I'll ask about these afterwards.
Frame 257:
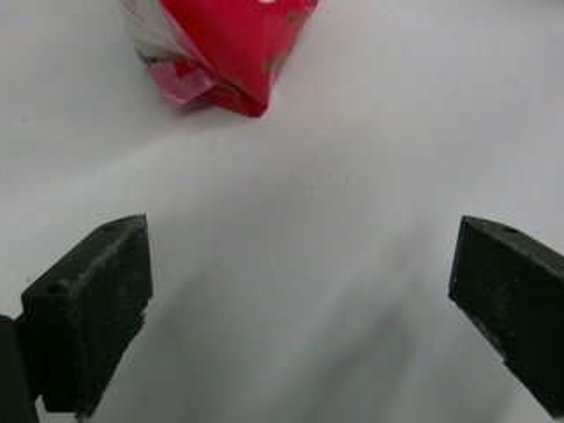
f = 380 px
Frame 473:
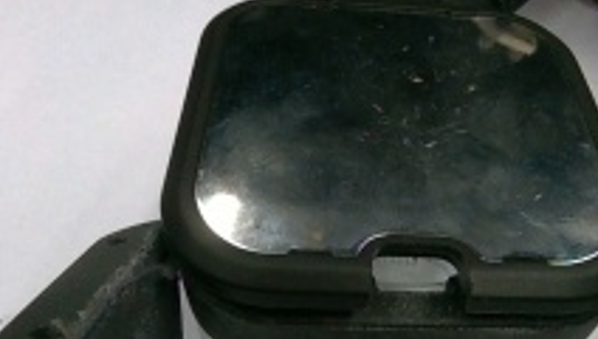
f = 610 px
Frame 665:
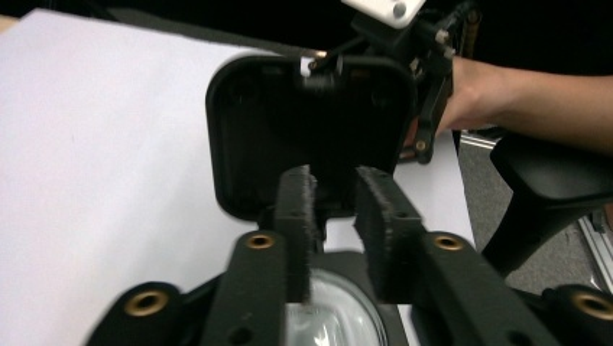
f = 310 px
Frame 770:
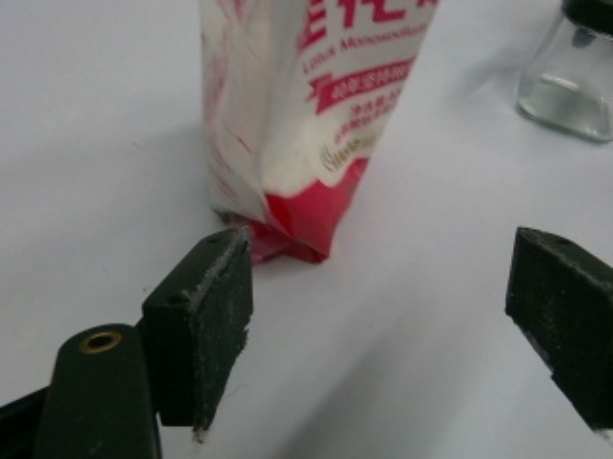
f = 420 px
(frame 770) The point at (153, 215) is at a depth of 195 mm.
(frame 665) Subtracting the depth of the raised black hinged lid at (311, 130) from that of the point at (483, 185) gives 1033 mm.
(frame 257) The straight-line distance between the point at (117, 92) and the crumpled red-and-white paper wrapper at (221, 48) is 62 mm.
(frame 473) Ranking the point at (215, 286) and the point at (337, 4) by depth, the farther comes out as the point at (337, 4).
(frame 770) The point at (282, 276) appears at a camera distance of 182 mm.
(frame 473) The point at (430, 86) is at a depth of 94 mm.
